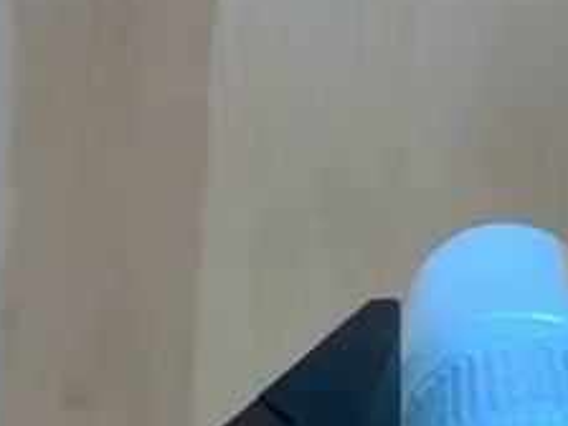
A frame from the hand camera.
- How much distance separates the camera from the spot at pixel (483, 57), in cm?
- About 18.3 cm
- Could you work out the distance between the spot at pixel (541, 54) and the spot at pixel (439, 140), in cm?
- About 3.1 cm
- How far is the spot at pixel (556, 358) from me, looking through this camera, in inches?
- About 3.6 in
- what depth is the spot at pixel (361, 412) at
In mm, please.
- About 74 mm
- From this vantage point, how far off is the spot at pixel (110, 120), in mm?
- About 208 mm
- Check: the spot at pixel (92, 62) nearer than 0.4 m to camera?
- Yep
